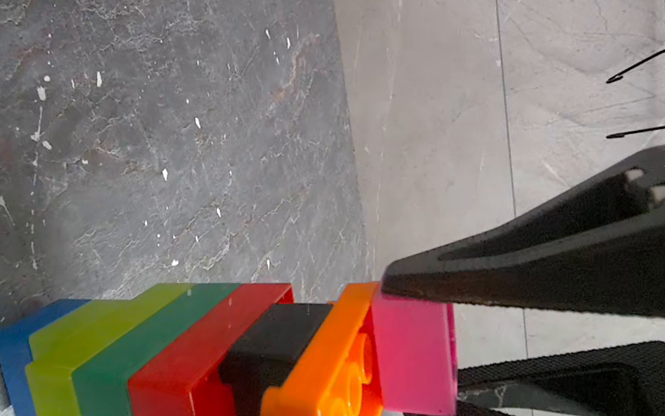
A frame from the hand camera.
Q: How far is point (664, 359) from where the picture was taken? Tell me briefly.
A: 14.9 centimeters from the camera.
Q: How far is point (342, 19) from where the picture was taken? Tell me briefly.
A: 67.7 centimeters from the camera.
Q: How far is point (663, 91) from where the picture was taken? Tell me briefly.
A: 61.4 centimeters from the camera.
Q: How far is point (476, 171) from where the picture was taken? Tell me briefly.
A: 67.7 centimeters from the camera.
Q: How far is point (104, 246) from where the picture was taken? Tell me briefly.
A: 20.1 centimeters from the camera.
